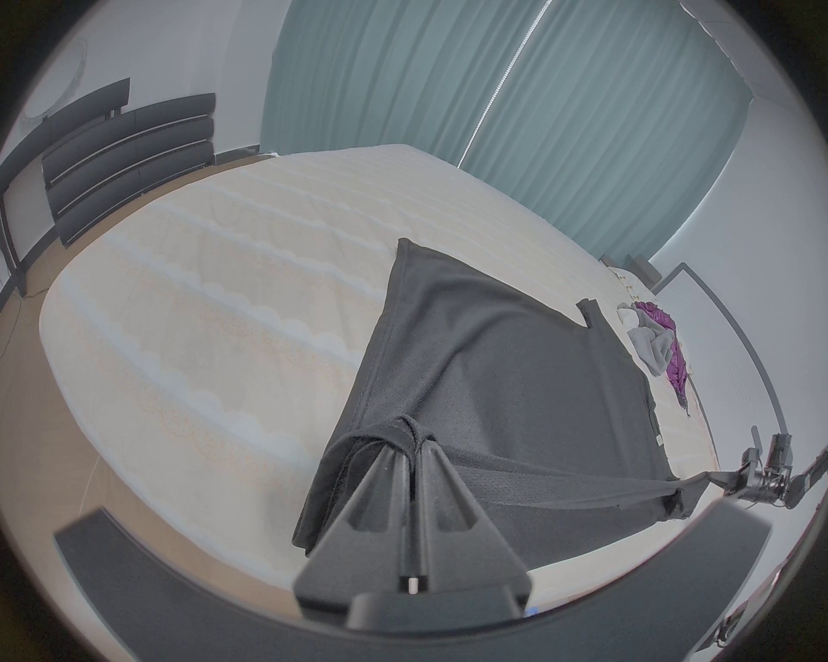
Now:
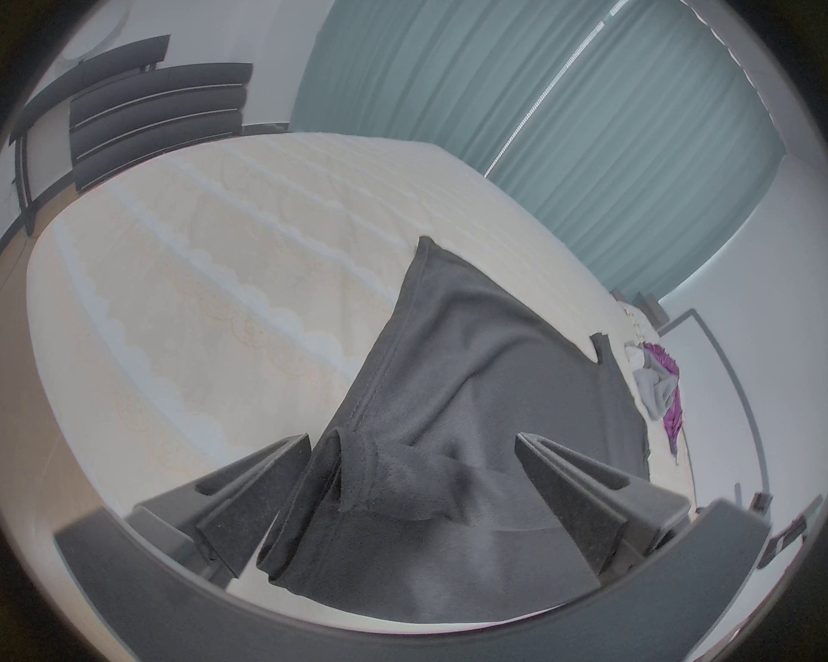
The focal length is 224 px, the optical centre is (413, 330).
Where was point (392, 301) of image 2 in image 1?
[382, 299]
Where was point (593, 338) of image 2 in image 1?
[579, 305]
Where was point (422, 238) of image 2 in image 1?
[400, 240]
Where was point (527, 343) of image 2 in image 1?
[510, 318]
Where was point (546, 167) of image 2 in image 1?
[515, 147]
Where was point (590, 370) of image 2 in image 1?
[579, 335]
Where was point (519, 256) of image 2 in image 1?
[498, 240]
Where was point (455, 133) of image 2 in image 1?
[422, 129]
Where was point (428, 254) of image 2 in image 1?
[408, 253]
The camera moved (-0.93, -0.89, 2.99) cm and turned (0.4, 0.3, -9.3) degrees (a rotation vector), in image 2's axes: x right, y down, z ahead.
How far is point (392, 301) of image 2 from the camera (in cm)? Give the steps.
Same point in image 1: (382, 299)
Lens distortion: small
With the camera's turn undone = (382, 299) rotated by (-0.4, -0.3, 9.3) degrees = (386, 296)
Shift in x = 386 - 392 = -6 px, too small to triangulate
Estimated depth ~ 18.4 cm
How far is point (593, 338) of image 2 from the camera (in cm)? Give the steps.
Same point in image 1: (579, 305)
Lens distortion: too large to triangulate
Estimated depth ~ 38.7 cm
